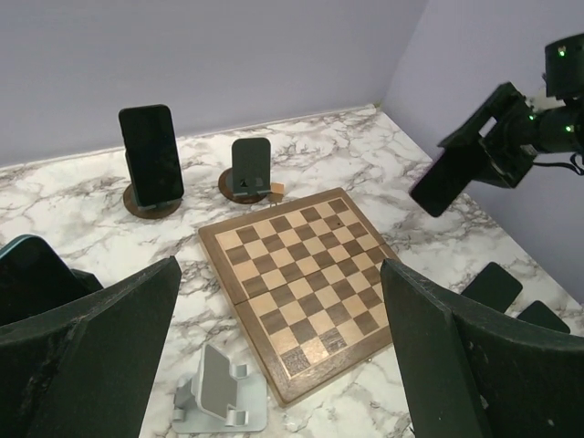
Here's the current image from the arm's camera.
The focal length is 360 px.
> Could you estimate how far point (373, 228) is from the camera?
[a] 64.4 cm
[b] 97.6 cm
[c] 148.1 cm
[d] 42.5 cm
a
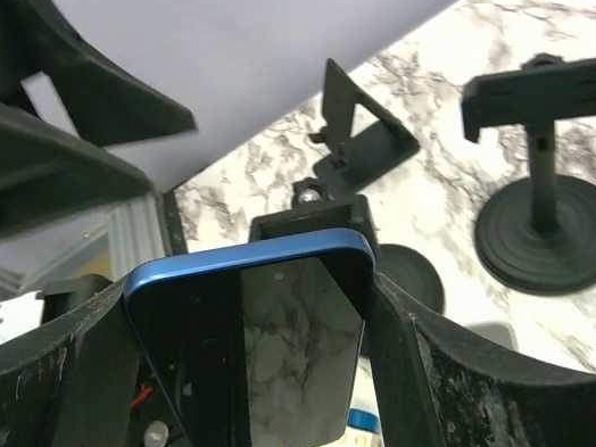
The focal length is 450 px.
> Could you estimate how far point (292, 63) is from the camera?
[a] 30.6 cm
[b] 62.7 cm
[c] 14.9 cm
b
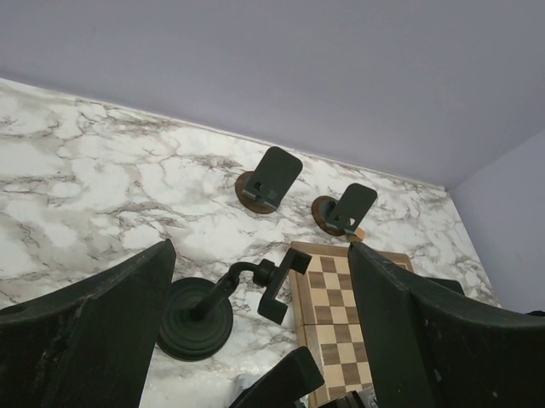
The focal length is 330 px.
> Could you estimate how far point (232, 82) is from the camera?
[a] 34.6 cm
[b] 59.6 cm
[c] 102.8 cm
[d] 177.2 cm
b
